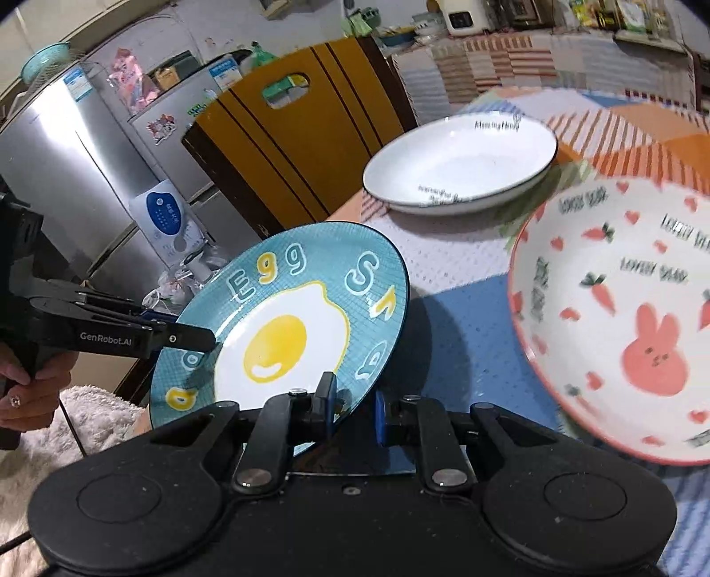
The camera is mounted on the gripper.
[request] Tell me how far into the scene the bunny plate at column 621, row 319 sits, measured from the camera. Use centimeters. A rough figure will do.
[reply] 14
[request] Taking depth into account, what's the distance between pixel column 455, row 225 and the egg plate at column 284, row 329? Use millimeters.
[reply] 168
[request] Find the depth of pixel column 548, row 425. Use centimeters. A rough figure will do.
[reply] 14
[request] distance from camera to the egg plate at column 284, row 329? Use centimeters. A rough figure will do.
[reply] 22
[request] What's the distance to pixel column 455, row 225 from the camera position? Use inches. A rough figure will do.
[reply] 11
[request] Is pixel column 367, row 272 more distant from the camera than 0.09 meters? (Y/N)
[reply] Y
